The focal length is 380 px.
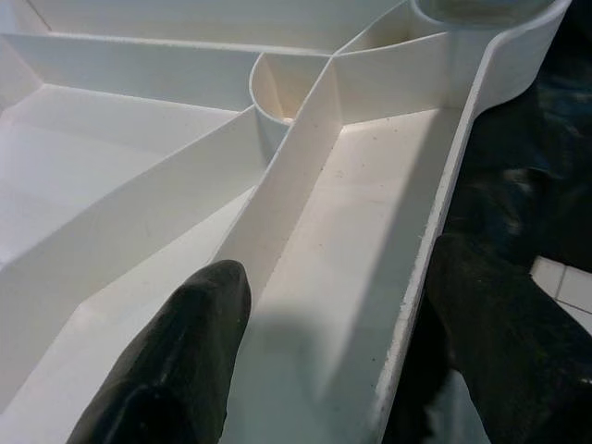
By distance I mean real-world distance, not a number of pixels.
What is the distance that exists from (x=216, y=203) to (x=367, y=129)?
0.082m

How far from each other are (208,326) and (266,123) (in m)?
0.128

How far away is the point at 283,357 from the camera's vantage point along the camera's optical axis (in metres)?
0.134

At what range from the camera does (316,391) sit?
0.123 metres

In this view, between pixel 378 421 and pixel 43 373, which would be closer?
pixel 378 421

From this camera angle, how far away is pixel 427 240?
9.4cm

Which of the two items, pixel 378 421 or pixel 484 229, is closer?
pixel 378 421

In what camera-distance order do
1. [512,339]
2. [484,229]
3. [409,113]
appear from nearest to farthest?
[512,339] → [484,229] → [409,113]

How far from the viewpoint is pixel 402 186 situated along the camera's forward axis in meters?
0.159

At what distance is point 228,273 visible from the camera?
0.294 ft

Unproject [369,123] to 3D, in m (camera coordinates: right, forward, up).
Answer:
(0.035, 0.184, 0.048)

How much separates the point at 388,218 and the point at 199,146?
0.090 metres

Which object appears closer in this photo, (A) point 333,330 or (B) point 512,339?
(B) point 512,339

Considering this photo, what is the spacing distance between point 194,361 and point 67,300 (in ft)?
0.418

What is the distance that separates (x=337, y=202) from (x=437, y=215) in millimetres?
61

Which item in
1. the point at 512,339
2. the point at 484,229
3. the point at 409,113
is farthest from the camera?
the point at 409,113

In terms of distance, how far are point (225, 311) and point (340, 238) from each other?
0.251 ft

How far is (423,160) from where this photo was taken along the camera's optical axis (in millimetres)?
164

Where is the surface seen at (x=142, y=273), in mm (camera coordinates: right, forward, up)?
(-69, 167, -23)

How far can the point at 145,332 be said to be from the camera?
2.77 inches

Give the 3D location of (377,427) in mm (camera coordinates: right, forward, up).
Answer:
(17, 77, -43)

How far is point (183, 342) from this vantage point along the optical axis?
0.064 meters

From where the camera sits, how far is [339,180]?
0.167 metres
